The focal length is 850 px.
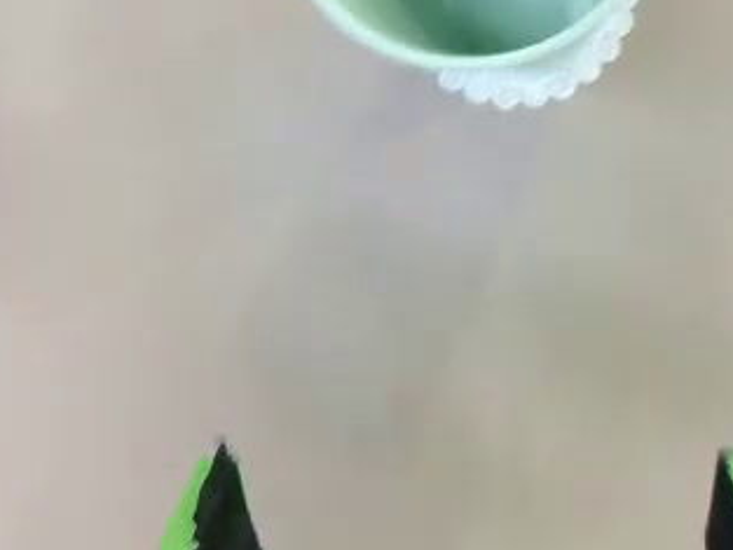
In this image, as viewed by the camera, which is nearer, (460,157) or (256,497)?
(460,157)

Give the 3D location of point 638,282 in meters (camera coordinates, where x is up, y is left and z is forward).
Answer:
(-0.003, -0.109, 0.330)

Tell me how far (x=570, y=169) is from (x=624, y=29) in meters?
0.060

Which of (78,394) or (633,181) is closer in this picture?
(633,181)

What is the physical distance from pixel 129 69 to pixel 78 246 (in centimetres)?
8.8

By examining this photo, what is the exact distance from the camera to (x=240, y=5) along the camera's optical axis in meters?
0.352

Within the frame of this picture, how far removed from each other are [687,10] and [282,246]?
195 millimetres

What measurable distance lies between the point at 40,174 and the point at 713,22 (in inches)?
12.28

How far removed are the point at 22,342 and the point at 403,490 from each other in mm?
207

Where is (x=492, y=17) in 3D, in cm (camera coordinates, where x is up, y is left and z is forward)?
(10.0, -4.8, 31.8)

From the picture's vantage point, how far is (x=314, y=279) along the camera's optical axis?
0.367 m

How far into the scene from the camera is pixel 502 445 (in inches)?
14.15

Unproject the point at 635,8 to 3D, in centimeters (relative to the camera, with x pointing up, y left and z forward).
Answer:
(10.5, -10.4, 31.1)

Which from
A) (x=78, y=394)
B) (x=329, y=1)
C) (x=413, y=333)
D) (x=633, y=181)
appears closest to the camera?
(x=329, y=1)

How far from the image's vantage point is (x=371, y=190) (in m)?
0.352

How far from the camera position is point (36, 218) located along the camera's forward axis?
0.399 meters

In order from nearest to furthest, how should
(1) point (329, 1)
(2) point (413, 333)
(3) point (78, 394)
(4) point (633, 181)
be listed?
(1) point (329, 1)
(4) point (633, 181)
(2) point (413, 333)
(3) point (78, 394)

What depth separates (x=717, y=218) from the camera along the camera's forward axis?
317mm

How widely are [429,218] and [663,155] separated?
99 mm

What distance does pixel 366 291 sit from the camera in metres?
0.362

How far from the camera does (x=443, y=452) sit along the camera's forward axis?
367 mm

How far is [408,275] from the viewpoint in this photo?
1.166 feet

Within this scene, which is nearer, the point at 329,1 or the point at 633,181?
the point at 329,1
